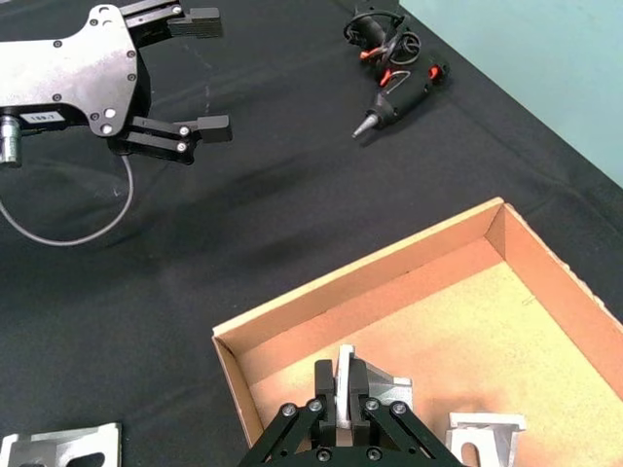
1. Compute the norm of the vector from the box floor at (467, 322) to the small grey angle iron at (384, 392). In inches, please. Format: JSON
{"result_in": 4.5}
2. How far is pixel (588, 449) from me, looking through this camera (inches)? Format: JSON
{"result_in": 8.2}
3. Distance of pixel (588, 449) relative to pixel (32, 86) (inches)? Format: JSON
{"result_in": 14.5}
4. How far does the camera sit from pixel (97, 265) (inches)? Format: JSON
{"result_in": 11.3}
5. Is the small grey angle iron at (384, 392) out past 3in from the camera? Format: JSON
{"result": true}
6. Measure the straight-line distance from pixel (97, 265) to pixel (56, 431). In inches, please. Format: JSON
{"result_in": 4.4}
